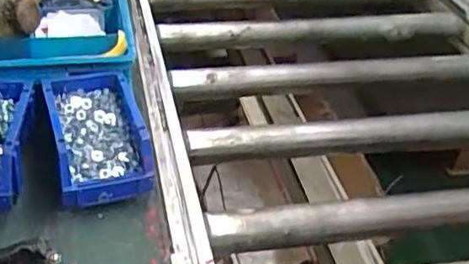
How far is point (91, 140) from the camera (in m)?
0.647
